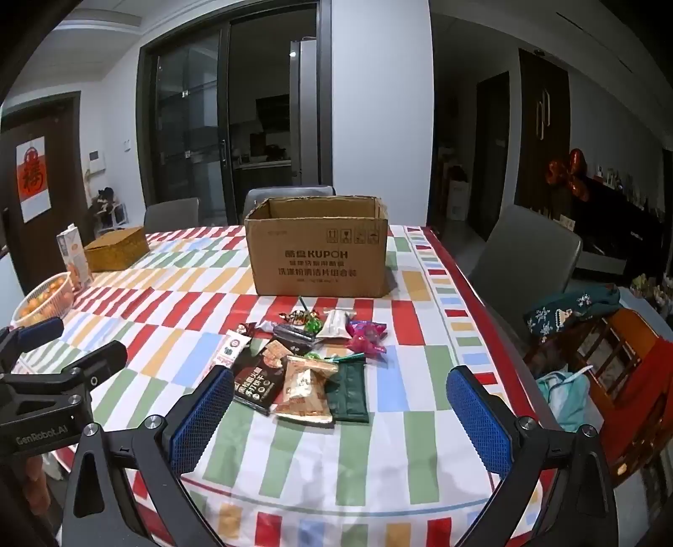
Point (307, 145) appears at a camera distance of 1524 mm.
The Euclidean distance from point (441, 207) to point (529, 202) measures 1527 mm.
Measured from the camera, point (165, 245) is 750 mm away.
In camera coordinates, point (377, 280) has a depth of 440 mm.
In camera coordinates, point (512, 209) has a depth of 729 mm.
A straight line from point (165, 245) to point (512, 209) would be 1221 mm long.
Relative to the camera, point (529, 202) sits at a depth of 1978 mm.
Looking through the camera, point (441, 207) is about 3405 mm away.
